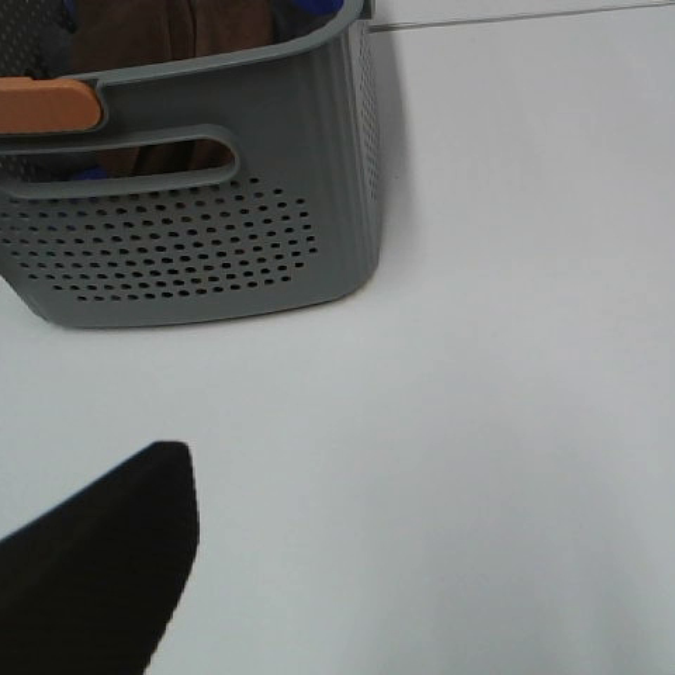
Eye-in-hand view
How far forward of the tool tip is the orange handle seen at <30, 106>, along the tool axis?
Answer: About 8.2in.
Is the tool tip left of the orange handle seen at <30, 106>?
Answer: No
